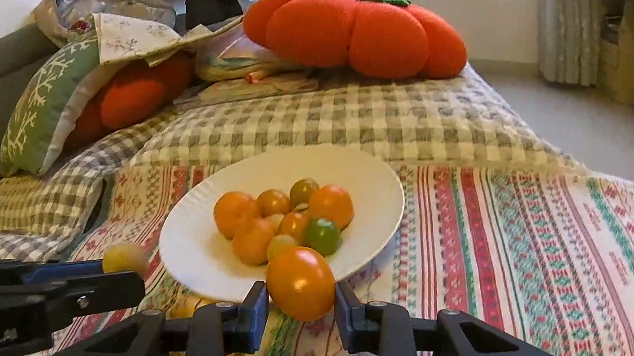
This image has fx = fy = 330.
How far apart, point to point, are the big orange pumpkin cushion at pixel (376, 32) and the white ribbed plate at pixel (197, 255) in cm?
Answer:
Looks like 34.7 centimeters.
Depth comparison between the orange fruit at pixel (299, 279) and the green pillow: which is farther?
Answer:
The green pillow sits farther back.
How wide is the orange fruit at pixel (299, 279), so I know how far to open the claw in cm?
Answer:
That'd be about 2.9 centimeters.
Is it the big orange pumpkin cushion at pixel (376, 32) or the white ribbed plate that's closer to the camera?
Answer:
The white ribbed plate.
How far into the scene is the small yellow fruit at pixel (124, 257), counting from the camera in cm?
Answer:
It's 15.9 centimeters away.
